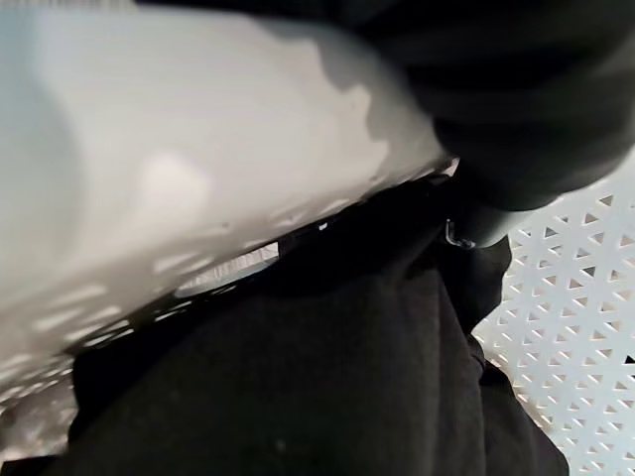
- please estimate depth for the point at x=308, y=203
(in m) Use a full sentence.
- The point at x=308, y=203 appears at a camera distance of 0.063 m.
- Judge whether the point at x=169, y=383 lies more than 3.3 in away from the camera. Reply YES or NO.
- NO
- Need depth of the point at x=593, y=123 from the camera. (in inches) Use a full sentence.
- The point at x=593, y=123 sits 2.0 in from the camera.
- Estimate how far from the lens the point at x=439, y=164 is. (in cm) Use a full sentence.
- The point at x=439, y=164 appears at a camera distance of 8.0 cm.
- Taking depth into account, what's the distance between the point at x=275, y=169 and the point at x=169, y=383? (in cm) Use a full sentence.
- Measured in 3D, the distance from the point at x=275, y=169 to the point at x=169, y=383 is 5.0 cm.
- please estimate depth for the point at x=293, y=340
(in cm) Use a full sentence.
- The camera sees the point at x=293, y=340 at a depth of 7.0 cm.
